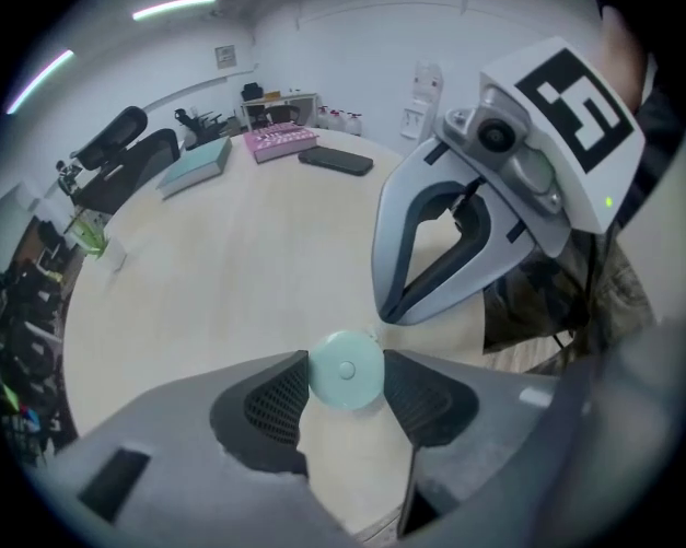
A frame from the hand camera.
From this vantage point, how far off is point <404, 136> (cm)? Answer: 152.5 centimetres or so.
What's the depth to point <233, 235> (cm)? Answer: Roughly 19.9 centimetres.
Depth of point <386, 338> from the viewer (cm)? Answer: Depth: 14.2 centimetres.
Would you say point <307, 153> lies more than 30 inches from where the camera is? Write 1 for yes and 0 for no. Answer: 0
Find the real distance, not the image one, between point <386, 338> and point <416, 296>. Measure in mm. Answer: roughly 65 millimetres
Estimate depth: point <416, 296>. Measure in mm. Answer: 95 millimetres from the camera.
